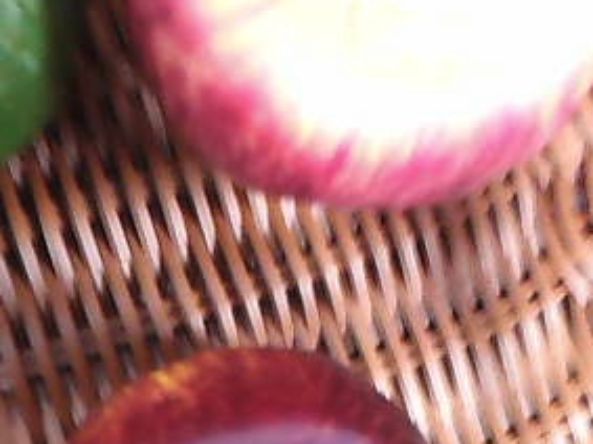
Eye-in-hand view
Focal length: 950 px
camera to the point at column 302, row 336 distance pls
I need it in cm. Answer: ~17.4 centimetres
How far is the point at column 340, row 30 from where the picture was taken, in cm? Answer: ~11.4 centimetres
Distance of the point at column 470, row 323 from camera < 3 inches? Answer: no
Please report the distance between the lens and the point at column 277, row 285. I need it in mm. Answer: ~174 millimetres
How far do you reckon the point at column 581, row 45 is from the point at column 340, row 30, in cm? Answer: ~3.1 centimetres
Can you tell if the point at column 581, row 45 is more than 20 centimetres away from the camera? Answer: no
